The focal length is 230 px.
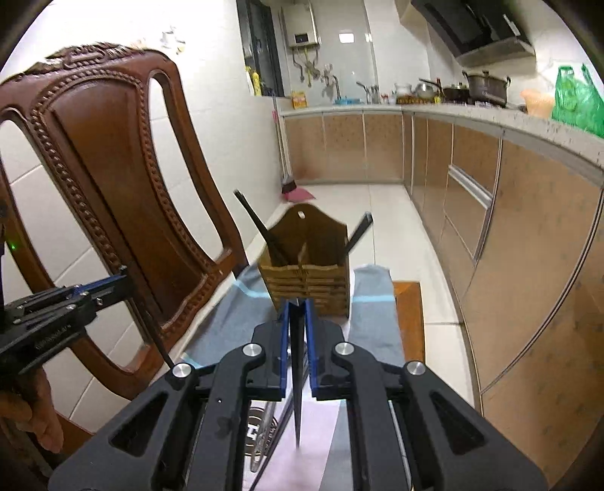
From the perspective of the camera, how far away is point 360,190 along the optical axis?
209.6 cm

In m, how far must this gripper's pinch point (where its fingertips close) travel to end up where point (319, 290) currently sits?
0.254

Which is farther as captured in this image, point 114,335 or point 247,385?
point 114,335

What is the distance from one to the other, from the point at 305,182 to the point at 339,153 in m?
0.485

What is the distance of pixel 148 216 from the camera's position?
1.038ft

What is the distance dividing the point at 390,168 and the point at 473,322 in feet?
5.843

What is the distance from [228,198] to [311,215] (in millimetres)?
1001

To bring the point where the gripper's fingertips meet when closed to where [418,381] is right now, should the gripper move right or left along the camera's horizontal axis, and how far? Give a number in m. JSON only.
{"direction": "right", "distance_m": 0.037}

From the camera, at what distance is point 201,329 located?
16.30 inches

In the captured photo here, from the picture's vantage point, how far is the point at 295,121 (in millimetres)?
2027

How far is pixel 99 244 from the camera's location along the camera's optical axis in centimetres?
23.2

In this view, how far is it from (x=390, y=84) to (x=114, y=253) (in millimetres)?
2443

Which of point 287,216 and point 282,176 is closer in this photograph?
point 287,216

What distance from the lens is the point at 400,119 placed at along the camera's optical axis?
1.753 meters

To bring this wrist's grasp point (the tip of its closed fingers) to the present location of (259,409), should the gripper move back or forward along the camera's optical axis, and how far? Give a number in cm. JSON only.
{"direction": "forward", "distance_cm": 14.9}

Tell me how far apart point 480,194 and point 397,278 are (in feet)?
1.969

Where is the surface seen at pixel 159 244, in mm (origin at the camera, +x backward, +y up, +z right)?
(-334, 2, -228)

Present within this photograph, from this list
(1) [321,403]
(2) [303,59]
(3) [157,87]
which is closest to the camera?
(1) [321,403]

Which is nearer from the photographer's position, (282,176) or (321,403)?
(321,403)

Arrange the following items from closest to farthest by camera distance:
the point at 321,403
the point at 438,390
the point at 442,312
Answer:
the point at 438,390 < the point at 321,403 < the point at 442,312

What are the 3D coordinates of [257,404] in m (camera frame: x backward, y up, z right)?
(-0.287, -0.238, -0.061)

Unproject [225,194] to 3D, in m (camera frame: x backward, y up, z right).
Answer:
(-1.224, 0.284, -0.402)

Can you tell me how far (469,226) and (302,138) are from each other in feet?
5.988

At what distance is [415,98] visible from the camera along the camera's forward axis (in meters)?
1.513

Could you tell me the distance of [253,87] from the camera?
4.724 feet

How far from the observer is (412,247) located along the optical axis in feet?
4.116

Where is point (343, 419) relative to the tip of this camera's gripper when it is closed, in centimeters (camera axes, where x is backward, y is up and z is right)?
(-11.6, -19.7, 5.9)
